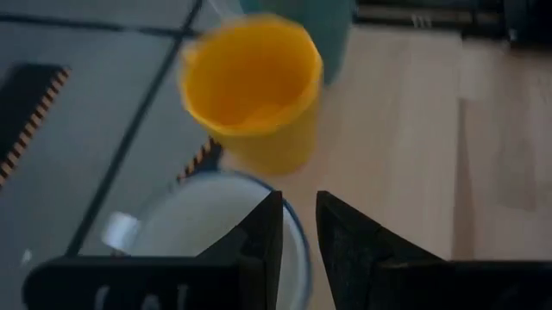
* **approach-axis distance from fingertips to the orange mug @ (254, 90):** 5.4 inches
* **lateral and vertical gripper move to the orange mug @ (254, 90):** 1.2 inches to the left; 1.1 inches up
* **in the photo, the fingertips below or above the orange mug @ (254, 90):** below
